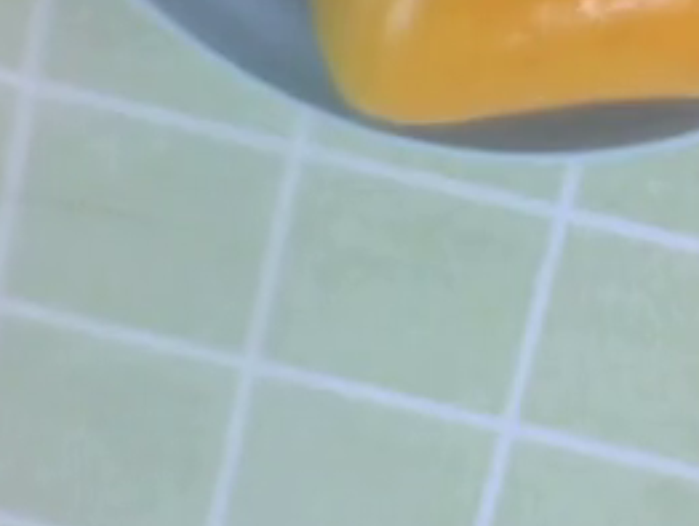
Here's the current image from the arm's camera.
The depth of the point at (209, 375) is 0.300 metres.
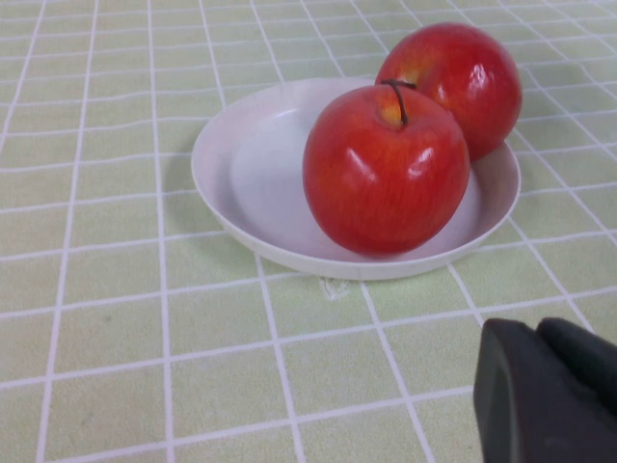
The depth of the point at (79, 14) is 0.531 metres.
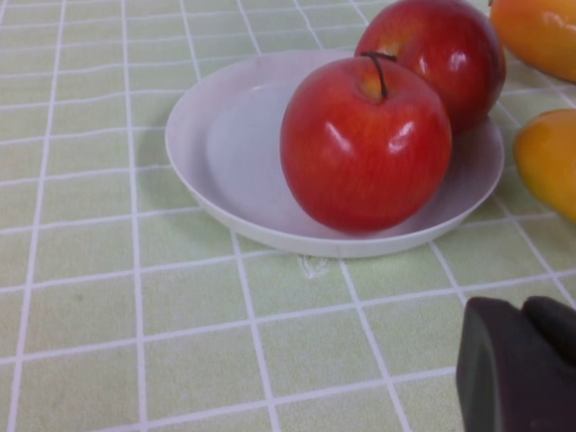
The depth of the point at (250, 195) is 0.324 metres.
